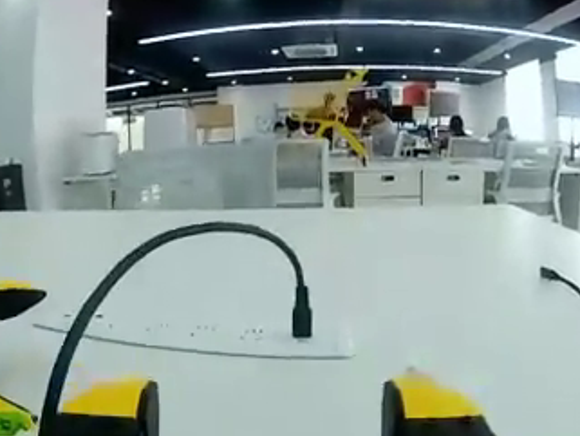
The surface at (483,190) lies at a distance from the surface at (20,176) of about 125.3 inches.
The camera sees the surface at (228,427) at a depth of 8.0 inches.
Between the surface at (483,216) and the surface at (4,409), the greater distance from the camera belongs to the surface at (483,216).
